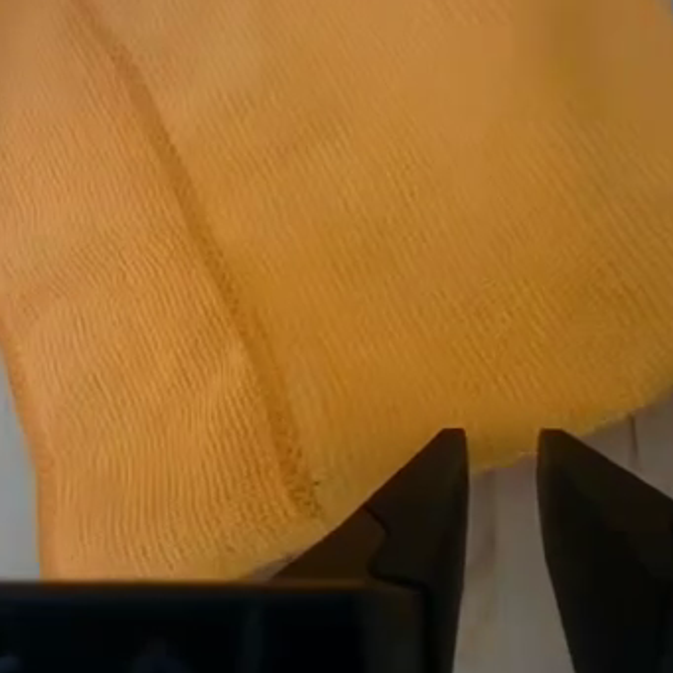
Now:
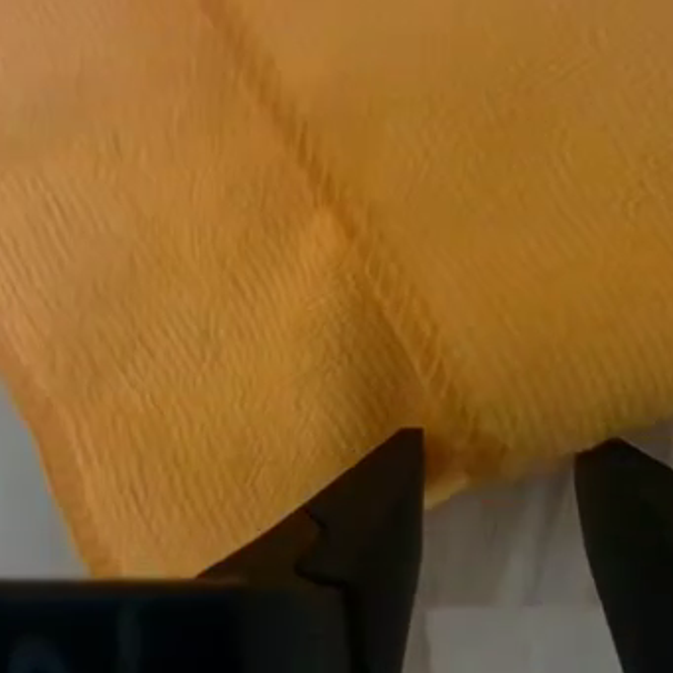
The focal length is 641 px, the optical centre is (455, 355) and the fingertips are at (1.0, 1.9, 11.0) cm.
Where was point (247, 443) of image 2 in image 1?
[169, 487]
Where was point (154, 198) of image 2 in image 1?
[141, 319]
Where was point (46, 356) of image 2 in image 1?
[56, 425]
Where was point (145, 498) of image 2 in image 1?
[88, 530]
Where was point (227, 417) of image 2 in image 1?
[158, 467]
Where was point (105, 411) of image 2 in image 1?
[84, 466]
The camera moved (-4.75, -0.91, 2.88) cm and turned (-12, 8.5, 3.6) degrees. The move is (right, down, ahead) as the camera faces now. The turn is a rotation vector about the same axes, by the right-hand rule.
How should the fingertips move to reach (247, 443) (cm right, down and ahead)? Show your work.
In image 1: (169, 487)
Lens distortion: small
With the camera's turn undone = (169, 487) rotated by (12, -8.5, -3.6) degrees = (60, 377)
Parallax in x = 60 − 247 = -187 px
Pixels from centre = 60 − 455 = -395 px
Depth = (focal length × move right − pixels from centre × move ahead) / parallax = (641 × (-4.75) − (-395) × 2.88) / (-187) = (-3044.75 − (-1137.6)) / (-187) = -1907.15 / (-187) = 10.2 cm
Right of the camera = (x − centre x) × depth / focal length = (247 − 455) × 10.2 / 641 = -3.3 cm
Down from the camera = (y − centre y) × depth / focal length = (443 − 355) × 10.2 / 641 = 1.4 cm
Offset = (right, down, depth) − fingertips = (-3.3, 1.4, 10.2) − (1.0, 1.9, 11.0) = (-4.3, -0.5, -0.8) cm
If I closed now, would that point be between the fingertips? maybe
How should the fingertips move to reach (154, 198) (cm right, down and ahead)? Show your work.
In image 1: (141, 319)
Lens distortion: small
With the camera's turn undone = (141, 319) rotated by (12, -8.5, -3.6) degrees = (-7, 197)
Parallax in x = -7 − 154 = -161 px
Pixels from centre = -7 − 455 = -462 px
Depth = (focal length × move right − pixels from centre × move ahead) / parallax = (641 × (-4.75) − (-462) × 2.88) / (-161) = (-3044.75 − (-1330.56)) / (-161) = -1714.19 / (-161) = 10.6 cm
Right of the camera = (x − centre x) × depth / focal length = (154 − 455) × 10.6 / 641 = -5.0 cm
Down from the camera = (y − centre y) × depth / focal length = (198 − 355) × 10.6 / 641 = -2.6 cm
Offset = (right, down, depth) − fingertips = (-5.0, -2.6, 10.6) − (1.0, 1.9, 11.0) = (-6.0, -4.5, -0.4) cm
If I closed now, would that point be between the fingertips? no
